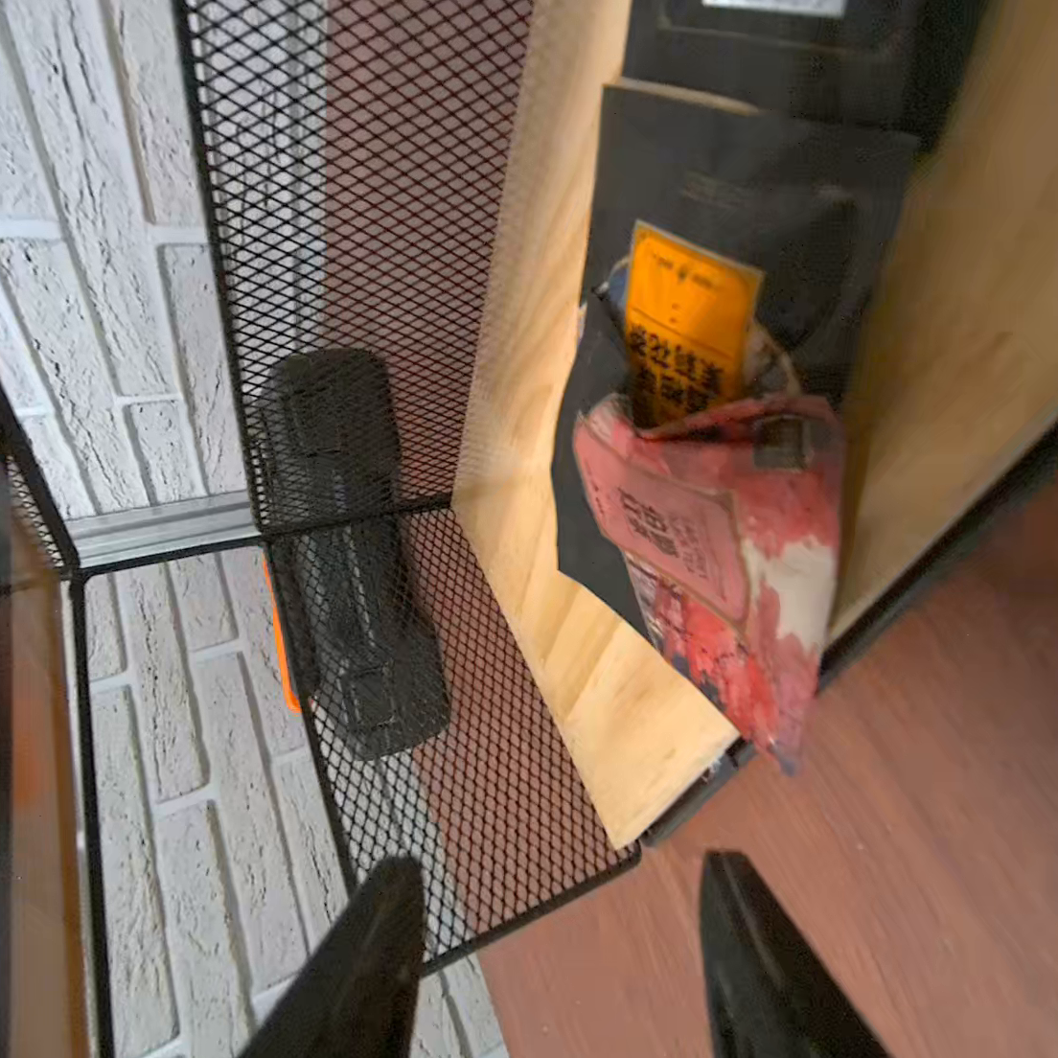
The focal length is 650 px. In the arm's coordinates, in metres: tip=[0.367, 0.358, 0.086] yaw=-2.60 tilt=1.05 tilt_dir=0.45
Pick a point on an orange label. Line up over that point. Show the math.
Orange label: pixel (694, 292)
Going straight down, the gripper lands at: (895, 732)
Gap right in the image ≈ -0.044 m
Gap up in the image ≈ 0.076 m
Image right, in the arm's axes = (cos(yaw), sin(yaw)) = (cos(-2.60), sin(-2.60)) = (-0.857, -0.516)
Image up, in the arm's axes = (-sin(yaw), cos(yaw)) = (0.516, -0.857)
Move = gap right × image right + gap up × image up = -0.044 × (-0.857, -0.516) + 0.076 × (0.516, -0.857) = (0.077, -0.042) m
Goal = tip + move = (0.367, 0.358) + (0.077, -0.042) = (0.444, 0.316) m
Length of the move = √(0.077² + (-0.042)²) = 0.088 m
Lined up already (within 0.02 m)? 0.088 ≥ 0.02, so no
